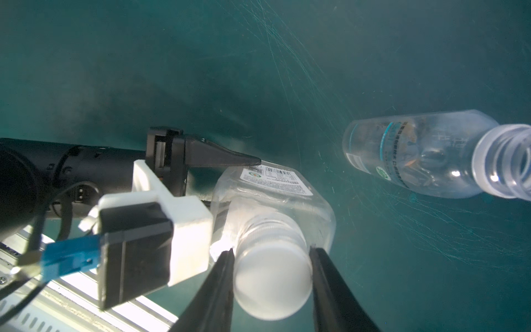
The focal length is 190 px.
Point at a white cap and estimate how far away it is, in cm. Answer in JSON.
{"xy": [273, 287], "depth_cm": 8.4}
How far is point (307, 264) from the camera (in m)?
0.084
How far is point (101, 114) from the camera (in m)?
0.239
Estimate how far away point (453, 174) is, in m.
0.128
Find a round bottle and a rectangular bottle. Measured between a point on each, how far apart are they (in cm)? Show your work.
Round bottle: pixel (416, 161), depth ≈ 14.6 cm
Rectangular bottle: pixel (276, 186), depth ≈ 14.6 cm
Gap across the image ≈ 11.1 cm
Depth gap = 14.6 - 14.6 = 0.0 cm
Straight-line distance = √(gap across the image² + depth gap²) = √(11.1² + 0.0²) = 11.1 cm
